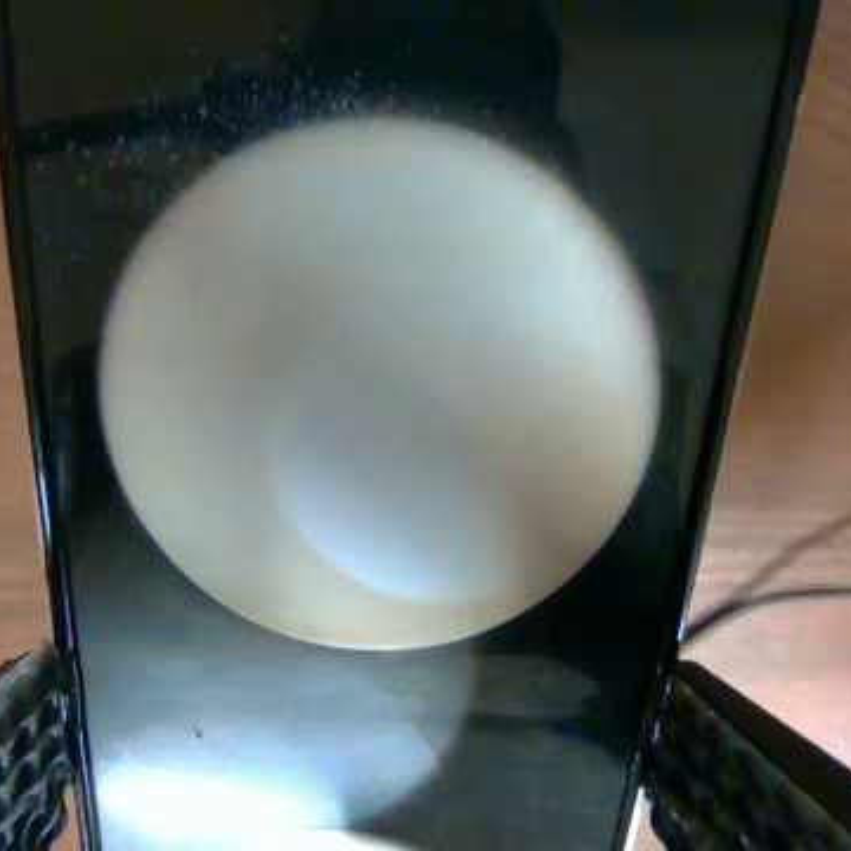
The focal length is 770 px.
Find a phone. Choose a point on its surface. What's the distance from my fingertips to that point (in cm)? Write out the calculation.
Where the fingertips would meet: at (366, 698), depth ~ 9.5 cm
Phone: at (256, 736), depth ~ 9.4 cm
Ahead = object depth - fingertip depth = 9.4 - 9.5 = -0.1 cm
Right of the fingertips ~ -1.4 cm
Down from the fingertips ~ 0.4 cm
Straight-line distance = sqrt(ahead**2 + right**2 + down**2) = sqrt((-0.1)**2 + (-1.4)**2 + 0.4**2) = 1.5 cm
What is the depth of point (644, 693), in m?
0.09
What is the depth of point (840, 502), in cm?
31.4
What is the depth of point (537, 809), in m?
0.10
